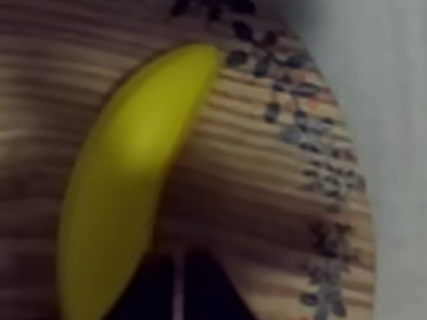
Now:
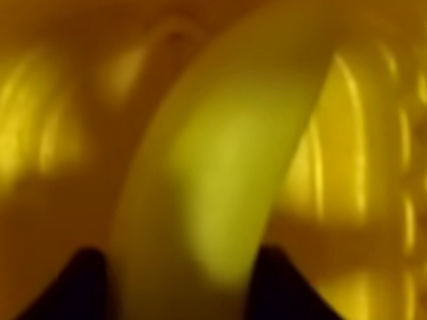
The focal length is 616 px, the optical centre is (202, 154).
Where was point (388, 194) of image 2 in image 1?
out of view
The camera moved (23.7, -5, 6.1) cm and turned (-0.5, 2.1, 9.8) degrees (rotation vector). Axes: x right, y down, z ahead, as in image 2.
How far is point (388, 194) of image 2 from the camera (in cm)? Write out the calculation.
In image 1: out of view, so can't triangulate
Estimated depth ≈ 20.0 cm
